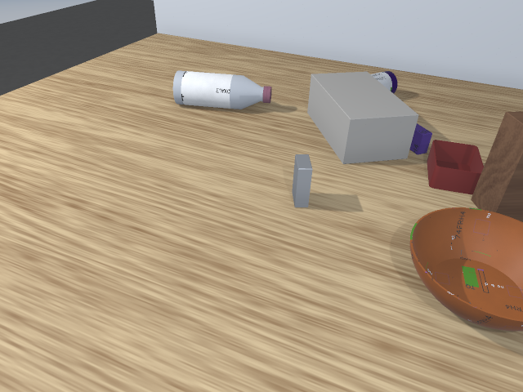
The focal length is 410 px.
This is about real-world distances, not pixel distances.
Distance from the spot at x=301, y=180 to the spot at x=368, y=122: 15.7 centimeters
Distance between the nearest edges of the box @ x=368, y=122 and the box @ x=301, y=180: 9.9 centimeters
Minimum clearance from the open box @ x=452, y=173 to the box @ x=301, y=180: 17.9 centimeters
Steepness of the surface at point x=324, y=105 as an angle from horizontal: 90 degrees
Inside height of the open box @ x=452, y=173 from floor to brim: 3.3 centimeters
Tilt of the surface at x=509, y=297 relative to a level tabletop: 0 degrees
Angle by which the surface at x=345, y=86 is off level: 0 degrees
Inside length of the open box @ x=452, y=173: 8.0 centimeters
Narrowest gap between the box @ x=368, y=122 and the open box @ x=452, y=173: 3.0 centimeters
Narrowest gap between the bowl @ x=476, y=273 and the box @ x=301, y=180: 13.4 centimeters
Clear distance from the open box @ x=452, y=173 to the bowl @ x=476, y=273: 11.1 centimeters
